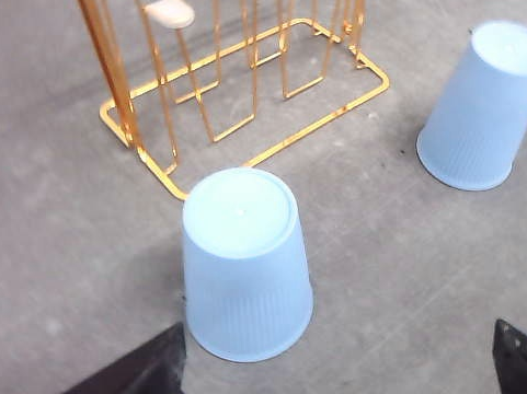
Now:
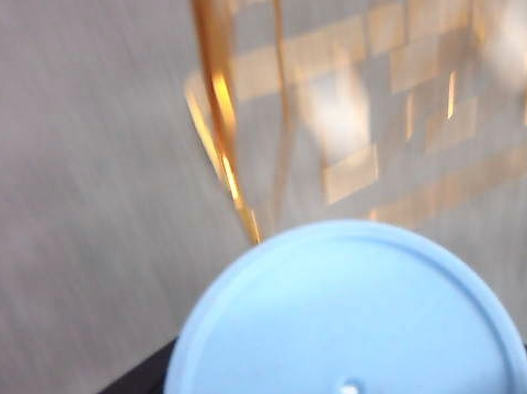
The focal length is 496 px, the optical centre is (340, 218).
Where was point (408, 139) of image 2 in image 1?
[272, 96]
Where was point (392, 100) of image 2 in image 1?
[254, 73]
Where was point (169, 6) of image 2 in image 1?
[63, 46]
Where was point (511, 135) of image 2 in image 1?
[352, 79]
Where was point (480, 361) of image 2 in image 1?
moved
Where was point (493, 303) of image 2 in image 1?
moved
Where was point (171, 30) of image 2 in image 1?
[67, 61]
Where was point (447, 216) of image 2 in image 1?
[315, 139]
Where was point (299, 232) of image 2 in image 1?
moved
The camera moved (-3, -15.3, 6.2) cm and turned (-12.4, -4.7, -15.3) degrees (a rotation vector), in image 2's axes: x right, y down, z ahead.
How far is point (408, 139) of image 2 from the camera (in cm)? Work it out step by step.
Match in image 1: (272, 96)
Lens distortion: small
With the camera's turn undone = (272, 96) rotated by (12.4, 4.7, 15.3) degrees = (361, -34)
Parallax in y = -34 - 139 = -173 px
Pixels from centre = -34 - 218 = -252 px
Depth = (focal length · move down - pixels from centre · move ahead) / parallax = (496 · (-15.3) - (-252) · 6.2) / (-173) = (-7588.8 - (-1562.4)) / (-173) = -6026.4 / (-173) = 34.8 cm
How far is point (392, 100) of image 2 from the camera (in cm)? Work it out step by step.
Match in image 1: (254, 73)
Lens distortion: small
With the camera's turn undone = (254, 73) rotated by (12.4, 4.7, 15.3) degrees = (349, -65)
Parallax in y = -65 - 100 = -165 px
Pixels from centre = -65 - 218 = -283 px
Depth = (focal length · move down - pixels from centre · move ahead) / parallax = (496 · (-15.3) - (-283) · 6.2) / (-165) = (-7588.8 - (-1754.6)) / (-165) = -5834.2 / (-165) = 35.4 cm
